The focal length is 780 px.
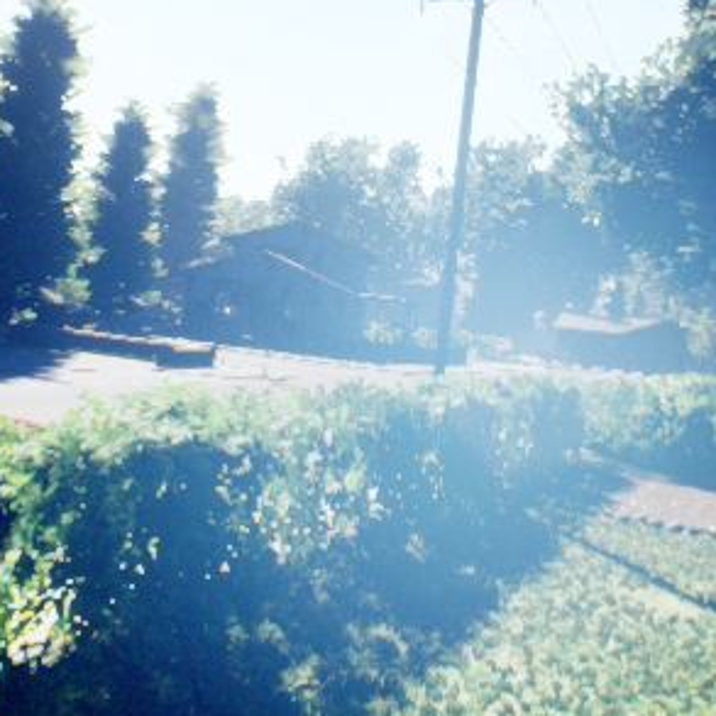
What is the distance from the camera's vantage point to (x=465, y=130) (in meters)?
14.1

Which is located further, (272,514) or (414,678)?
(272,514)

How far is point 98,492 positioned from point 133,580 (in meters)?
0.70

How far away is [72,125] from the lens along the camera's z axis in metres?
36.4

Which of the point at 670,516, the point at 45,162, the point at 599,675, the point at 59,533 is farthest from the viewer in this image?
the point at 45,162

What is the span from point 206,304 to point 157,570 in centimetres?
5216

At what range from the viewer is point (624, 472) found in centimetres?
1679

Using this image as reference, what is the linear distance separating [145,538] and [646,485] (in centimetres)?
1235

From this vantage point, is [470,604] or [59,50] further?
[59,50]

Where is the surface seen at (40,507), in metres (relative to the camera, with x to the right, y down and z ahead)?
(-1.68, 0.74, 4.67)

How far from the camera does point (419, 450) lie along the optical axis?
9.34 m

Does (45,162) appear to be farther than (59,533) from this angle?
Yes

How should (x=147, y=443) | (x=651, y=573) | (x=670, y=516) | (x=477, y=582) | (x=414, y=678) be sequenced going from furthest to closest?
(x=670, y=516) → (x=651, y=573) → (x=477, y=582) → (x=414, y=678) → (x=147, y=443)

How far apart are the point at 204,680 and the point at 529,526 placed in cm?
606

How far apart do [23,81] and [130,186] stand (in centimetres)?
2114

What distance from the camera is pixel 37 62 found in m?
35.0

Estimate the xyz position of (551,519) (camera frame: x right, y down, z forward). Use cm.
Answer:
(286, 225, 1176)

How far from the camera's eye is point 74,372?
25668mm

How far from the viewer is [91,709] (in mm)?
5195

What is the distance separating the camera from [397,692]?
19.8 feet

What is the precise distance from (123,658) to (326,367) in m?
34.4

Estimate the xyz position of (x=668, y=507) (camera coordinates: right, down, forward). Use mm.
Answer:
(5376, 2467, 13617)

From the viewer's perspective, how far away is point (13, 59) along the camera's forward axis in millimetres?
33802
